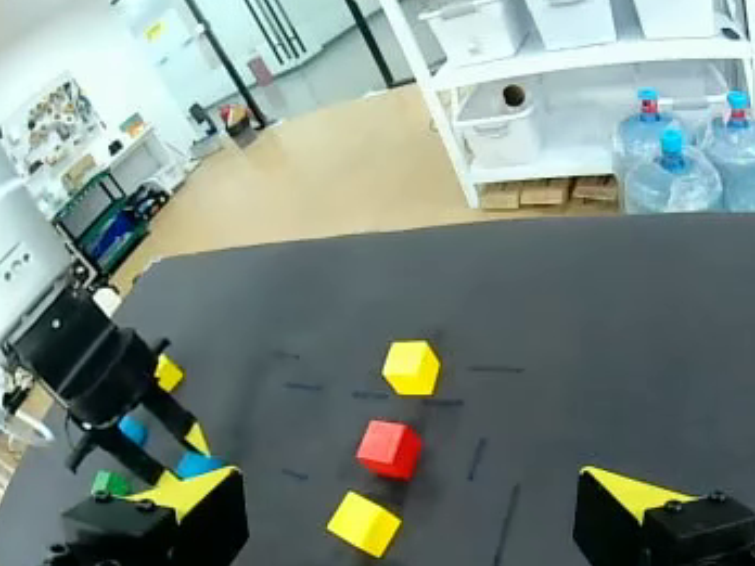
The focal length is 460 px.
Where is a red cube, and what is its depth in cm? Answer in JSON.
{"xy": [391, 447], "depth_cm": 29.7}
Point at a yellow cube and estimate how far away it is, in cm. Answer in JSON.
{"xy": [361, 523], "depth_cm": 26.6}
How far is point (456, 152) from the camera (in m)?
1.66
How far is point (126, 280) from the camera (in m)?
3.11
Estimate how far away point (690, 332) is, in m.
0.30
